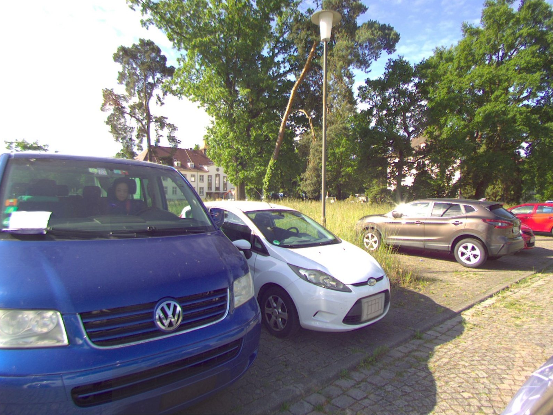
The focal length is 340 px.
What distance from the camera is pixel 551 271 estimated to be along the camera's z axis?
7948 millimetres

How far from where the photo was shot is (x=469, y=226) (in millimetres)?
8217

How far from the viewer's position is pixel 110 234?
7.77 ft

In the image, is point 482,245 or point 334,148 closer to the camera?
point 482,245

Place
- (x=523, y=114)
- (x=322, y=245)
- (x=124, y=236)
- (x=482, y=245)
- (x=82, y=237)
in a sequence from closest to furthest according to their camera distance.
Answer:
(x=82, y=237) < (x=124, y=236) < (x=322, y=245) < (x=482, y=245) < (x=523, y=114)

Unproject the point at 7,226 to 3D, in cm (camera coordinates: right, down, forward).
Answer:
(-172, 12, 215)

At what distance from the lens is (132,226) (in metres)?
2.55

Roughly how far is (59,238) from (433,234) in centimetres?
868

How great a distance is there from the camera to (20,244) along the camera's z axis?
6.65 ft

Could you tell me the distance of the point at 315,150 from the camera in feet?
99.8

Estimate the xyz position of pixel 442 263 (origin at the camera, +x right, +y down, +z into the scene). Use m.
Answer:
(4.11, 1.32, 8.63)

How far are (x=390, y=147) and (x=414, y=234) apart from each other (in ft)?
97.9

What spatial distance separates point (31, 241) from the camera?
2054 millimetres

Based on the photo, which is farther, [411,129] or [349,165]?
[349,165]

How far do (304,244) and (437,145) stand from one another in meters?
38.4

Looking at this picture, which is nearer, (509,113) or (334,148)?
(509,113)

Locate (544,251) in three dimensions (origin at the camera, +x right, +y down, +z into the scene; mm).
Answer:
(8074, 1281, 10581)

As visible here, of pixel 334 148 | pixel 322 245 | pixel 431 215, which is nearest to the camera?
pixel 322 245

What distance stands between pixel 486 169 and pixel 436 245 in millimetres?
38539

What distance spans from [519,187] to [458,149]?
1077 inches

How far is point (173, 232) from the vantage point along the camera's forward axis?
2723 mm

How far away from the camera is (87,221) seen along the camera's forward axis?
244cm

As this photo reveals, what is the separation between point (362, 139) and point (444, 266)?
36075 millimetres
